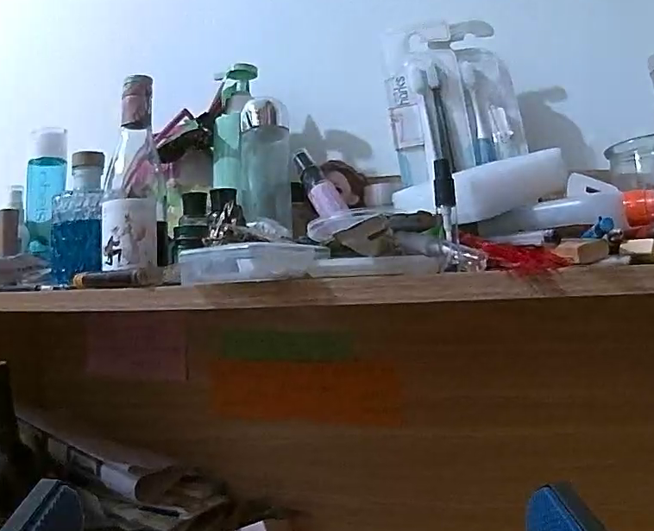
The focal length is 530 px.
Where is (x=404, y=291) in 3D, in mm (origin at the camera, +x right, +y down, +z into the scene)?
(41, 13, 284)

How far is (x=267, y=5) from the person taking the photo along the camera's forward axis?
22.18 inches

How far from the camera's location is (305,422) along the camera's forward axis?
1.729 feet

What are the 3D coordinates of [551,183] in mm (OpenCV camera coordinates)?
(159, -62, 353)

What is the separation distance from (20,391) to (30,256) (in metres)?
0.258

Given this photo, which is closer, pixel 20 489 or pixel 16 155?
pixel 20 489

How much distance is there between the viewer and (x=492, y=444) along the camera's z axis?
1.549 ft

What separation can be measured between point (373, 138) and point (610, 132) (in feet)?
0.788

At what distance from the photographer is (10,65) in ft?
2.258

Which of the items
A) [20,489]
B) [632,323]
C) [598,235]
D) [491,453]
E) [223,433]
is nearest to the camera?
[598,235]

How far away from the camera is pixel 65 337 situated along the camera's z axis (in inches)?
24.46

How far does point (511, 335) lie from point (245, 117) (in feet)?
1.000

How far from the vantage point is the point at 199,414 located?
1.847 feet

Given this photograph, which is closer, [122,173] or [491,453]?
[122,173]

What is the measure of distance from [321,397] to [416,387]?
0.097 metres

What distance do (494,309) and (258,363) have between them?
24.5 cm

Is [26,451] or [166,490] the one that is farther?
[166,490]

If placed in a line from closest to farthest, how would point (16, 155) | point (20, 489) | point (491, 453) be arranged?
point (20, 489) < point (491, 453) < point (16, 155)

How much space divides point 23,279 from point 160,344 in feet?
0.635

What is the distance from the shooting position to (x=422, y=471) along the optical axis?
0.491 meters

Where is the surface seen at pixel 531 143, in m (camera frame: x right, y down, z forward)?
(0.198, -0.122, 0.483)

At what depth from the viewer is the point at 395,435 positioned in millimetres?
500

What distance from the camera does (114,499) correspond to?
0.449m
